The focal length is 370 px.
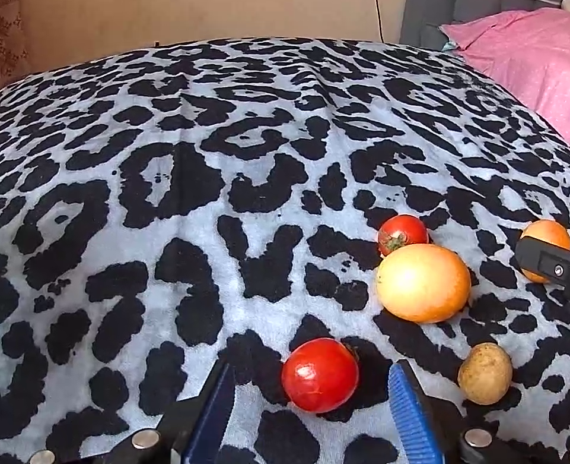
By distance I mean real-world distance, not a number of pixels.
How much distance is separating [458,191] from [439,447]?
0.206 meters

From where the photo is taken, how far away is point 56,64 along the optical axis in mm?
1223

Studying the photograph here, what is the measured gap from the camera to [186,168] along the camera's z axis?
226 millimetres

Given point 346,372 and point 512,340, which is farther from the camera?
point 512,340

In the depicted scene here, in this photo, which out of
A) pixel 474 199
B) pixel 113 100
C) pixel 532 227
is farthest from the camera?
pixel 113 100

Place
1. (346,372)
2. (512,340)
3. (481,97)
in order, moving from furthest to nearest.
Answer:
(481,97), (512,340), (346,372)

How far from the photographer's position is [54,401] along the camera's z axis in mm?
125

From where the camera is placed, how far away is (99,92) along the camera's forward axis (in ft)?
1.023

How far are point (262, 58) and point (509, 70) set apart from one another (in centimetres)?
113.9

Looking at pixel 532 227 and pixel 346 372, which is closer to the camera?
pixel 346 372

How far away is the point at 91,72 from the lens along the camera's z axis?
1.168 ft

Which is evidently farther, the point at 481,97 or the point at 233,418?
the point at 481,97

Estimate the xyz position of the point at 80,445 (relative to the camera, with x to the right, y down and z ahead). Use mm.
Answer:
(-86, 83, 114)

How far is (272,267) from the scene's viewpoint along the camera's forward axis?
7.22 inches

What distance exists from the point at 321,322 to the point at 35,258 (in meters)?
0.165

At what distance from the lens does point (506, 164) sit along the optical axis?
0.271 metres

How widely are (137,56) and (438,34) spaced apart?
4.725ft

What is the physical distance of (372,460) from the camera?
4.71 inches

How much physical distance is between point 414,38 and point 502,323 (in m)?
1.686

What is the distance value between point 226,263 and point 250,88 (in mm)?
200

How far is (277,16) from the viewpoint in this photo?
137.3cm

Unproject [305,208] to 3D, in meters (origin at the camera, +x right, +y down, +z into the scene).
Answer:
(0.012, -0.014, 0.214)

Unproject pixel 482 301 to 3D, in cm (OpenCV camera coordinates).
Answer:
(10.6, 3.5, 17.4)
